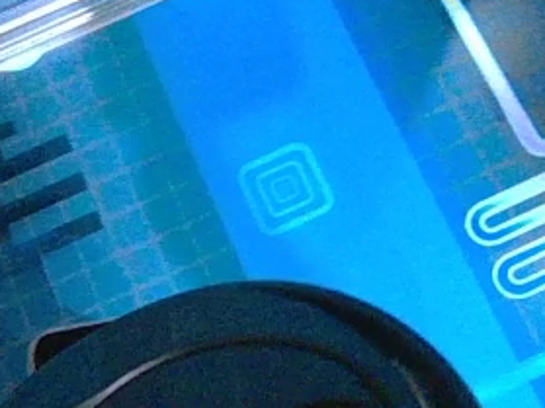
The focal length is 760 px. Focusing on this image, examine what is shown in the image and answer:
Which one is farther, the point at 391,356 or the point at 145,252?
the point at 145,252

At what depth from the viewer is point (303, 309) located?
0.119 metres

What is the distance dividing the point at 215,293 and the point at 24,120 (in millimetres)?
689

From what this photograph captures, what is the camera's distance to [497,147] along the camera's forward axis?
0.721m

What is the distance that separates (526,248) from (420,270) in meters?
0.098

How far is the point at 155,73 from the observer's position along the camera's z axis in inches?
30.19

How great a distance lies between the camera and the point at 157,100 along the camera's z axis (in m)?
0.760

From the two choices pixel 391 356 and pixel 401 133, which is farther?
pixel 401 133

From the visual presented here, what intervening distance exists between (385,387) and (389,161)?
2.068ft

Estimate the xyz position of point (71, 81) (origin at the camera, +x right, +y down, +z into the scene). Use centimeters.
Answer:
(-20.3, -12.4, 77.0)

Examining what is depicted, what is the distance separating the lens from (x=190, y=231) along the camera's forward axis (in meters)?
0.725

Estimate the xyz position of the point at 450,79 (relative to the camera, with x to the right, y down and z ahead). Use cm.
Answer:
(17.3, -12.1, 74.1)

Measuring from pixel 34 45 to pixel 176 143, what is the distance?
7.10 inches

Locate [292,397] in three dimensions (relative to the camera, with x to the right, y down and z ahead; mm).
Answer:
(3, 28, 111)

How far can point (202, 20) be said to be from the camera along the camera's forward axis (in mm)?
776

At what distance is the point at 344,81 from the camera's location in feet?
2.459

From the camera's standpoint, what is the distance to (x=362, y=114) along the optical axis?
74.0 cm

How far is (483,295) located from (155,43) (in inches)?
15.93

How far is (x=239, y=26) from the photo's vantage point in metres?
0.772

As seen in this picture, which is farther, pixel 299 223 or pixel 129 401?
pixel 299 223

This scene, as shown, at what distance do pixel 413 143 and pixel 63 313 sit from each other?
36.8cm
